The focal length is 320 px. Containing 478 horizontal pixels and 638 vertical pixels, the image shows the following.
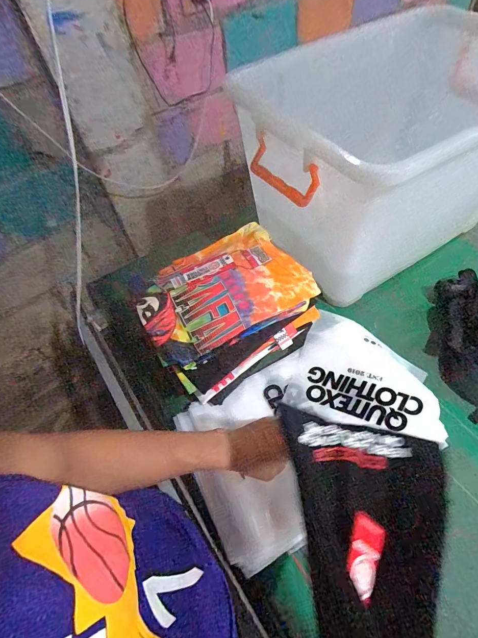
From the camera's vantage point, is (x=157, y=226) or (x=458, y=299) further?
(x=157, y=226)

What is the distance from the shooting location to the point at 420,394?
511 millimetres

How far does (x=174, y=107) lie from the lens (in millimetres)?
1324

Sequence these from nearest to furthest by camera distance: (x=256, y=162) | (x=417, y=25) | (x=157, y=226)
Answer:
1. (x=256, y=162)
2. (x=417, y=25)
3. (x=157, y=226)

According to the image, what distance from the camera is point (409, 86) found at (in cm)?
84.8

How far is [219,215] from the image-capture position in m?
1.68

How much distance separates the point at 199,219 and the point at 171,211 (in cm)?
14.4

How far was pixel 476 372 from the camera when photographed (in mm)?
579

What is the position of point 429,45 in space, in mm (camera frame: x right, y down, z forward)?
(462, -658, 793)

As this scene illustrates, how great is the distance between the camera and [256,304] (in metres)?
0.55

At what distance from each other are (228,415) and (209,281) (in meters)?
0.24

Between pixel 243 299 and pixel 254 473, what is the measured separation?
27.3 cm

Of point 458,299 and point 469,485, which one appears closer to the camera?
point 469,485

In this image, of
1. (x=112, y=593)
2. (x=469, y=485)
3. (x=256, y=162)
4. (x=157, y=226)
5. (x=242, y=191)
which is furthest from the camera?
(x=242, y=191)

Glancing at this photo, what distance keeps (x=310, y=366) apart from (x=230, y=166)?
1.35 m

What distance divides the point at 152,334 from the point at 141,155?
1057 millimetres

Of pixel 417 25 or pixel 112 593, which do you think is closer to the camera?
pixel 112 593

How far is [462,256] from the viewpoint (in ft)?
2.57

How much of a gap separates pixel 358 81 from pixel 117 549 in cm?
103.5

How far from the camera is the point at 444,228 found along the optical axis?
2.440 ft

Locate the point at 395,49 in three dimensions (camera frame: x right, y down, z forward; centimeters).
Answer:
(37.7, -64.2, 79.2)

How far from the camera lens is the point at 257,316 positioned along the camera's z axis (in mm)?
538

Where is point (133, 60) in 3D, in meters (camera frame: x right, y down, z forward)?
(-0.337, -0.836, 1.133)
